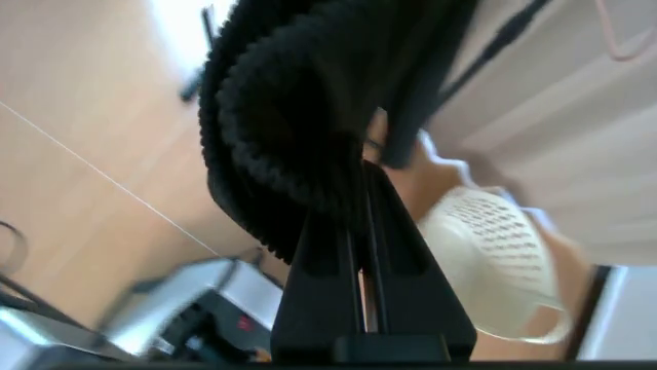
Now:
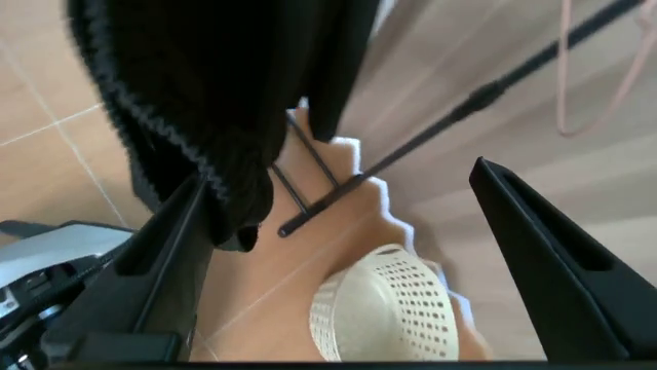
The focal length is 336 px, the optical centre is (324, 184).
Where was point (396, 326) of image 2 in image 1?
[481, 256]
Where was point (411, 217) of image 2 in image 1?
[461, 153]
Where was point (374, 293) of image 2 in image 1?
[449, 233]
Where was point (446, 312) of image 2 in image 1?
[526, 230]
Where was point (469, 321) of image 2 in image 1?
[549, 227]
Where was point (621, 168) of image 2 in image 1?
out of view
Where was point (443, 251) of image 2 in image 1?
[504, 172]
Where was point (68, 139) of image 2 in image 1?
[138, 198]
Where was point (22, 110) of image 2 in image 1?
[93, 188]
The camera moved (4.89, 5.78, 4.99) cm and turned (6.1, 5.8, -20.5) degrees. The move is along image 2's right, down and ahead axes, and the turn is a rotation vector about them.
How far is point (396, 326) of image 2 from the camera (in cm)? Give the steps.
In image 1: (481, 256)
Lens distortion: small
Without the rotation = (481, 256) rotated by (-6.1, -5.8, 20.5) degrees = (406, 335)
Parallax in x = 406 - 396 = 10 px
Pixels from centre = 406 - 324 = 82 px
Depth = (focal length * move right - pixels from centre * move ahead) / parallax = (336 * 4.89 - 82 * 4.99) / 10 = (1643.04 - 409.18) / 10 = 1233.86 / 10 = 123.4 cm
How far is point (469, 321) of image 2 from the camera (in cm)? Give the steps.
In image 1: (549, 227)
Lens distortion: small
Without the rotation = (549, 227) rotated by (-6.1, -5.8, 20.5) degrees = (475, 329)
Parallax in y = 329 - 321 = 8 px, too small to triangulate
Depth ~ 136.4 cm
